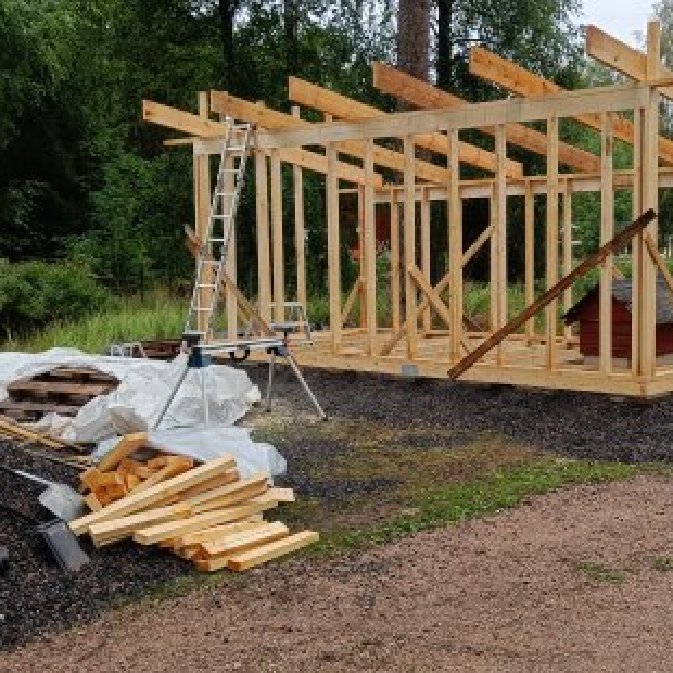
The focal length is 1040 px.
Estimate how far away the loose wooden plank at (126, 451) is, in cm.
621.1
